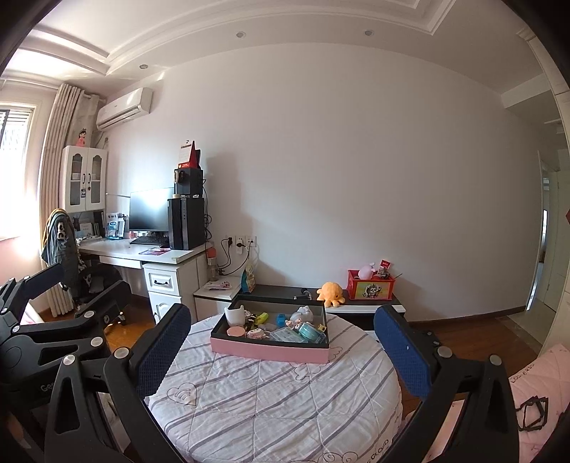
Comparing point [354, 385] and point [332, 308], the smaller distance from the camera belongs to point [354, 385].
The actual distance between point [354, 385] and point [218, 395] is close to 0.27 m.
The camera depth at point [218, 395] is 0.34 m.
Looking at point [262, 413] and point [343, 108], what sits nearer the lens is point [262, 413].
The camera depth at point [369, 310] is 1.31 m.
Along the camera's viewing axis, point [152, 228] is 1.65 m out.
distance from point [332, 308] to point [152, 228] is roughly 1.57 m
